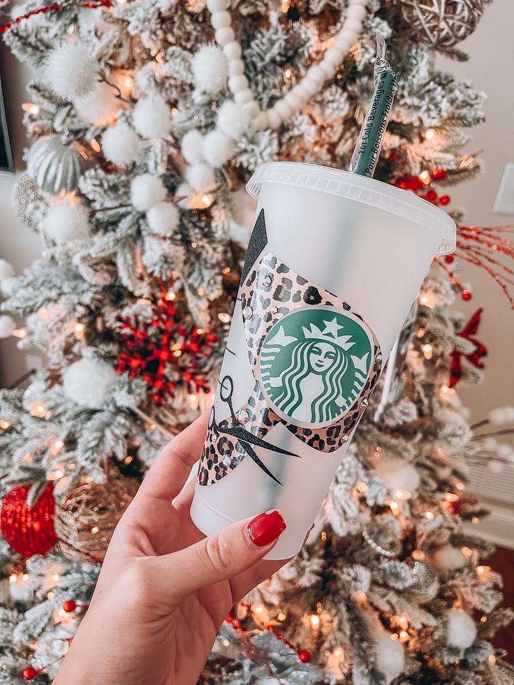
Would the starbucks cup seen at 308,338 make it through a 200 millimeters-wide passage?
yep

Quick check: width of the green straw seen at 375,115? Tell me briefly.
I'd put it at 11 millimeters.

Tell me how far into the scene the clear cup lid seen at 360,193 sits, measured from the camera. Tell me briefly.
Close to 250 millimeters.

